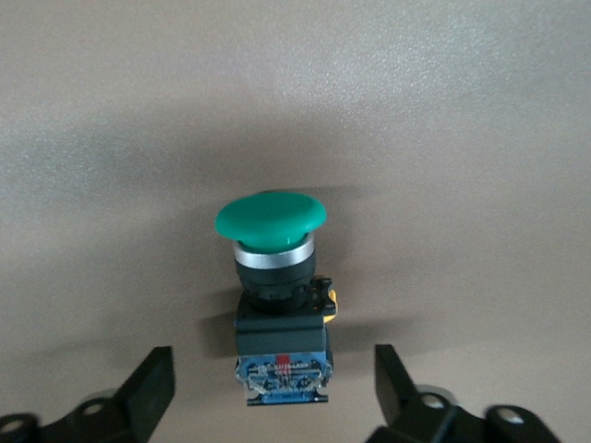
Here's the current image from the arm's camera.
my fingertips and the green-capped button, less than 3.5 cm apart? no
